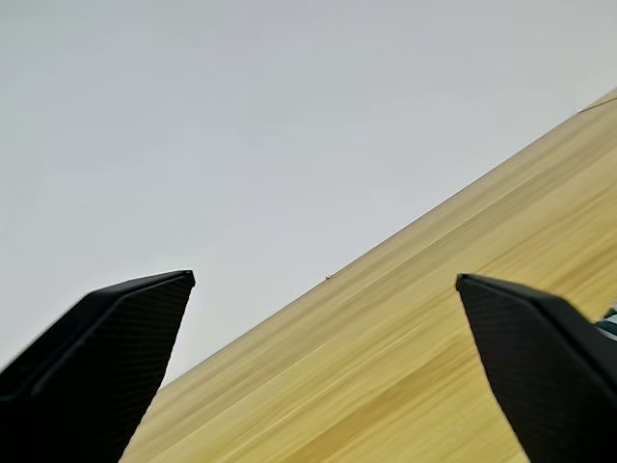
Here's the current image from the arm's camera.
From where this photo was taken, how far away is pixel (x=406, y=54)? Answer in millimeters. 602
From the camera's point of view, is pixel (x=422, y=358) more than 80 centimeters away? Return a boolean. false
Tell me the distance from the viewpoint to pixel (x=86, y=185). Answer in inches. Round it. 22
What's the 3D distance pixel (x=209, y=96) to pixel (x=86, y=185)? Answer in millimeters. 295
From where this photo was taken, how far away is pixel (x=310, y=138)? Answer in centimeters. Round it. 61
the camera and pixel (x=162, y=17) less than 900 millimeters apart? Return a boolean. true
